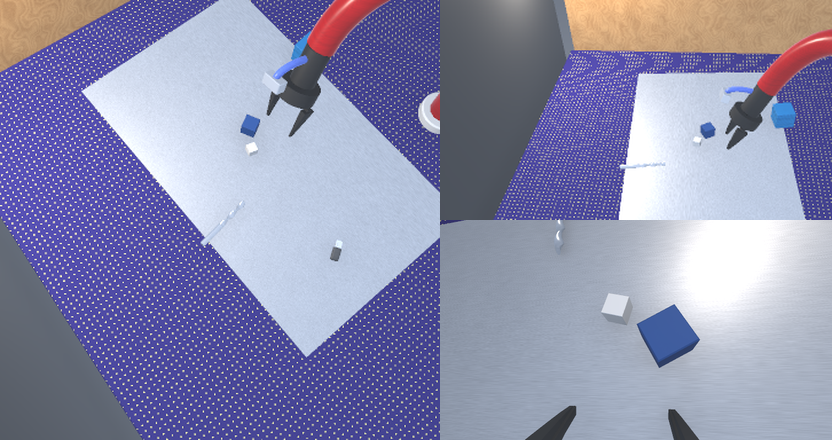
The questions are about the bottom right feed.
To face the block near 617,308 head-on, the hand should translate 0.6 cm to the left and 7.1 cm up.
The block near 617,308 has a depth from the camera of 12.7 cm.
